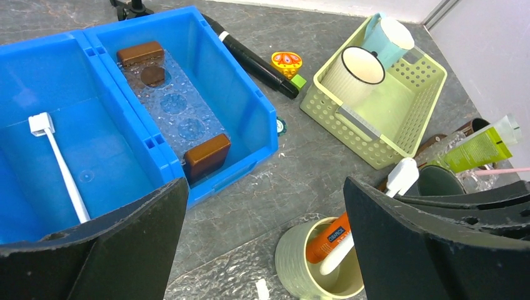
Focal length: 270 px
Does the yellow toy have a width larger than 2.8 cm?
yes
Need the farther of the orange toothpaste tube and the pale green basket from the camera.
the pale green basket
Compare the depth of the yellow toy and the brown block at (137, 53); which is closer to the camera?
the brown block
